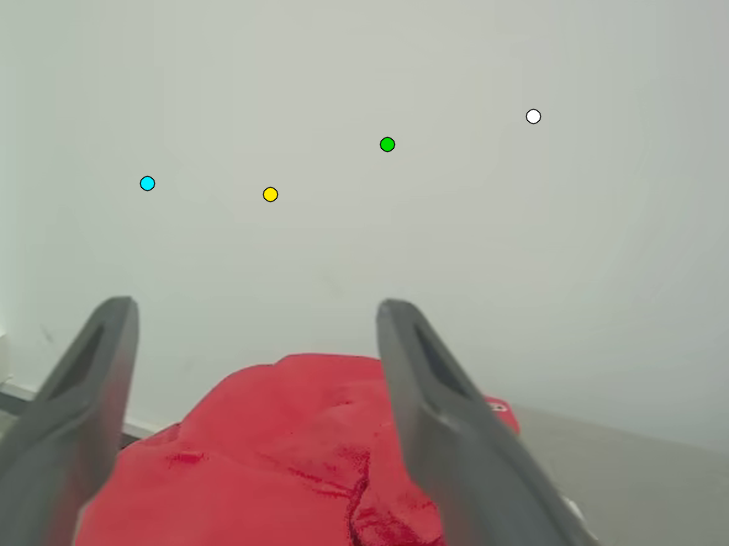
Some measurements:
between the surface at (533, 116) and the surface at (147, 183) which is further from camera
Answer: the surface at (147, 183)
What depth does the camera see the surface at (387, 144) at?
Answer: ~665mm
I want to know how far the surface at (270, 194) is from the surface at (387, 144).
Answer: ~146mm
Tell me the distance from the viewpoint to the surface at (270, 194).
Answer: ~705mm
